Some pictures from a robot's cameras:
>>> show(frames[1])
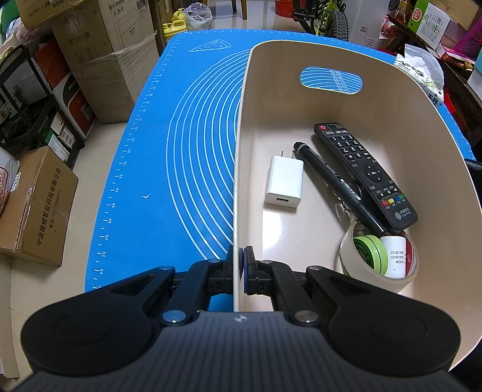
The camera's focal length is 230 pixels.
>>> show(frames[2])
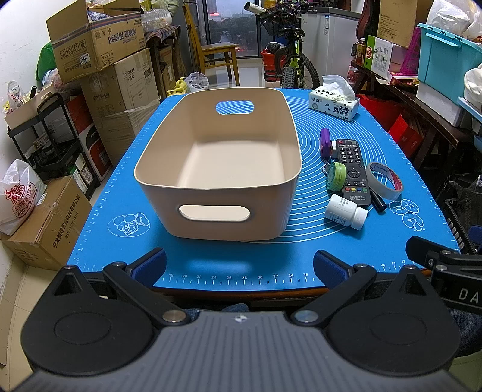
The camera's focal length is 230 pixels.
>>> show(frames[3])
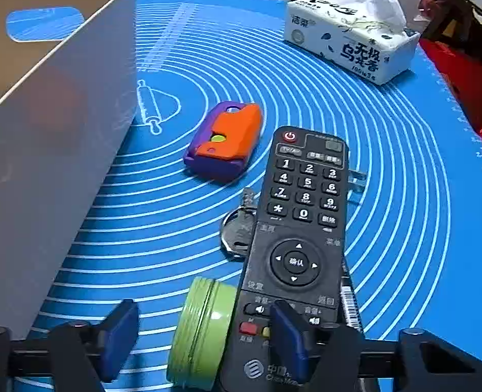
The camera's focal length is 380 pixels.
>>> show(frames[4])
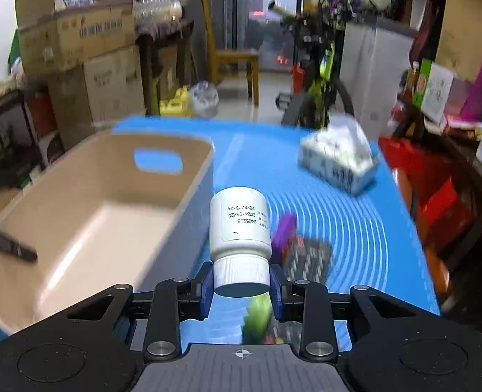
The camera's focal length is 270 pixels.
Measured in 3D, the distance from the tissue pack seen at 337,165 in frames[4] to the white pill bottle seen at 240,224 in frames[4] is 35.3 centimeters.
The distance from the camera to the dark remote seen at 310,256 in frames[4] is 28.8 centimeters.
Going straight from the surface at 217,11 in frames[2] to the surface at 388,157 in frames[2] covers 318.8 centimeters.
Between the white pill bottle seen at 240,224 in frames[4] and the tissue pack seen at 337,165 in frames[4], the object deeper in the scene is the tissue pack.
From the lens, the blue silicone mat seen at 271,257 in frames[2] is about 29.4 centimeters away.
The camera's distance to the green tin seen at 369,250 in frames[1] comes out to 16.8 centimeters.
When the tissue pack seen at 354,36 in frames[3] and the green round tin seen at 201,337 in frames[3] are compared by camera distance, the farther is the tissue pack.
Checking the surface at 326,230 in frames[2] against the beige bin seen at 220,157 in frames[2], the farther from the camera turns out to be the beige bin seen at 220,157 in frames[2].
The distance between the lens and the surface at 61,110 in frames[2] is 77.1 centimeters.
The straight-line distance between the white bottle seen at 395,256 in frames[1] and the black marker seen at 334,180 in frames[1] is 10.1 centimeters.
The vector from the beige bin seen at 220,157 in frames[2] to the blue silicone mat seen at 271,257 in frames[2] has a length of 24.3 centimeters.
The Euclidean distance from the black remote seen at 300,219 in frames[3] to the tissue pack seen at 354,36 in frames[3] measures 25.7 centimeters.
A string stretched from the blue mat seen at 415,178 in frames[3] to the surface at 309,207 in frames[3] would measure 12.8 centimeters.
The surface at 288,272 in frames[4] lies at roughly 27.6 centimeters from the camera.
